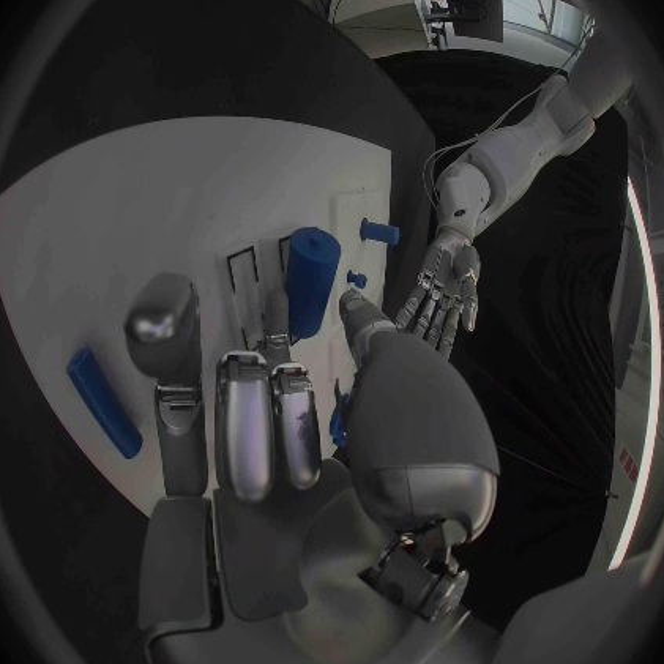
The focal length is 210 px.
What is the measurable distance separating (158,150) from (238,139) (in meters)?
0.049

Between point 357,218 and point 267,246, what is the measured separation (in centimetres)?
13.1

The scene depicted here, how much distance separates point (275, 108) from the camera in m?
0.114

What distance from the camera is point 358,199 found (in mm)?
226

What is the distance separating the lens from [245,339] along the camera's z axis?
14.0 cm

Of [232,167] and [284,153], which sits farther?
[284,153]

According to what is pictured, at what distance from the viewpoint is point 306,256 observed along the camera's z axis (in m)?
0.120

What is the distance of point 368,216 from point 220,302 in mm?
204

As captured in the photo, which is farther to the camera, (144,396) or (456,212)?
(456,212)

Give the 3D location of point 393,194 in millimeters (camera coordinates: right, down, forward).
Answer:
(102, -179, 314)

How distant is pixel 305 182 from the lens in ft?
0.510

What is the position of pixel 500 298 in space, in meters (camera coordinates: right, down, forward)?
(0.655, -0.105, 0.675)

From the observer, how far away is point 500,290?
66.8 cm

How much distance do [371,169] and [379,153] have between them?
0.032m

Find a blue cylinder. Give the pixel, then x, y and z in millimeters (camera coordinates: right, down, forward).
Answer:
(313,278), at (-11, -26, 128)

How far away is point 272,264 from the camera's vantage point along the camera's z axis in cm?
14.8

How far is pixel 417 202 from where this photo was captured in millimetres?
435

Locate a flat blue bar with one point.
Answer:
[103, 402]

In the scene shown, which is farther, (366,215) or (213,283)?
(366,215)
